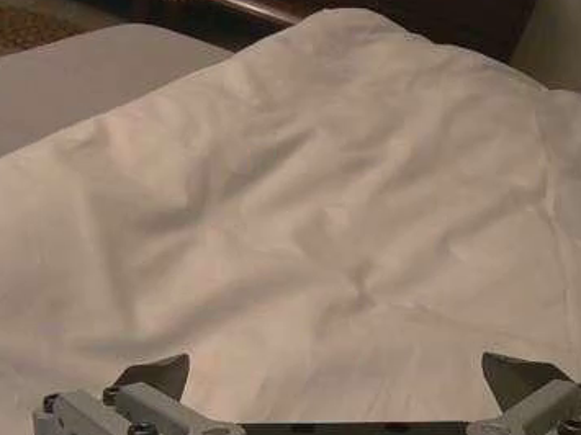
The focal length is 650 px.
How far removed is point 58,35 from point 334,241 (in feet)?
8.210

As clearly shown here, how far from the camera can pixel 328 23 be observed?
130.3cm

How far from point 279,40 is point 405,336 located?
71.7 cm

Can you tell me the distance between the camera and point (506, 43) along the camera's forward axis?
2855 millimetres

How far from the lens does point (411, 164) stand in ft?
2.487

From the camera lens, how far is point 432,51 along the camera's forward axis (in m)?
1.353

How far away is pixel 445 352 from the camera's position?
0.447 metres

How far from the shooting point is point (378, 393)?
397 millimetres

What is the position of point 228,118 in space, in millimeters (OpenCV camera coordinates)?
(-63, -102, 665)

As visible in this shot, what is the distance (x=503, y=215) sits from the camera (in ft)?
2.268

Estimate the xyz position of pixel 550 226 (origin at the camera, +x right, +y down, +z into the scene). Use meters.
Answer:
(0.283, 0.010, 0.696)

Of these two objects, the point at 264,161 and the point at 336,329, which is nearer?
the point at 336,329

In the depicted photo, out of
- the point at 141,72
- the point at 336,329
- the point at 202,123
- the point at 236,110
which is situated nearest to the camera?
the point at 336,329

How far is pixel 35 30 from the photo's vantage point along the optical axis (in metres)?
2.702

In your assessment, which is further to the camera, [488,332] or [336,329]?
[488,332]

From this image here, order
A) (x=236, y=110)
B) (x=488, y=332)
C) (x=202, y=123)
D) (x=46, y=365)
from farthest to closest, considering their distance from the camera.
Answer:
1. (x=236, y=110)
2. (x=202, y=123)
3. (x=488, y=332)
4. (x=46, y=365)

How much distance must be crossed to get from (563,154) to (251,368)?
28.99 inches

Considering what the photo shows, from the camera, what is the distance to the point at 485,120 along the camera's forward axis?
99.4 cm

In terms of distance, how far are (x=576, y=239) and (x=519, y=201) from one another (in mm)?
83

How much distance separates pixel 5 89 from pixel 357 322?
32.49 inches

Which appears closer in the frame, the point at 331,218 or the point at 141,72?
the point at 331,218

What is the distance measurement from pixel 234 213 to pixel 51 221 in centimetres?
17.8

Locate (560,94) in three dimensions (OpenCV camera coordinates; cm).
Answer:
(60.1, -27.6, 142.2)
